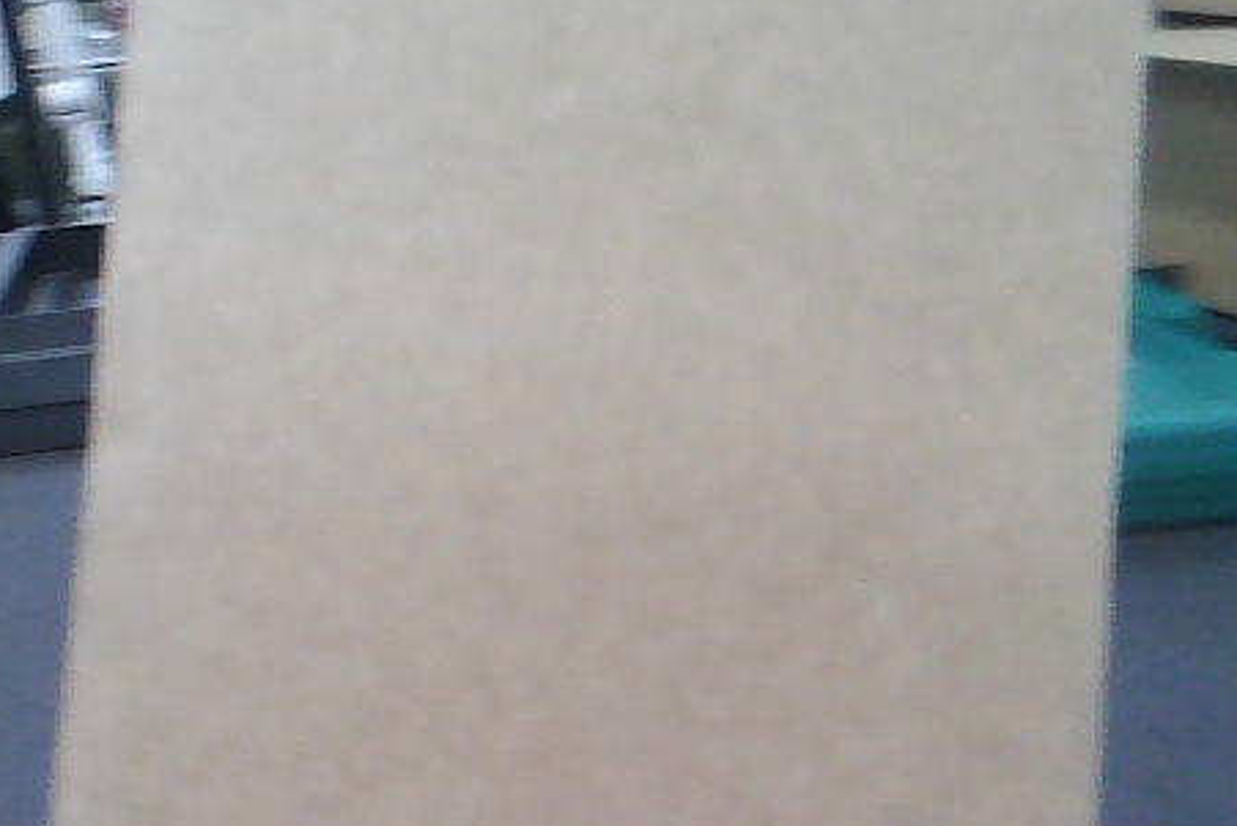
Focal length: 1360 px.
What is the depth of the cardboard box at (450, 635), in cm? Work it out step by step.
Physical span ≈ 5.7 cm
Opposite edges: (73, 611), (1100, 678)
Span in the image = √((1100 − 73)² + (678 − 611)²) = 1029 px
Depth = focal length × physical span / span in the image = 1360 × 5.7 / 1029 = 7.5 cm
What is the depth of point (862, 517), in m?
0.074
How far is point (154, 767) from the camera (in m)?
0.076
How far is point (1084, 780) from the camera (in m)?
0.075
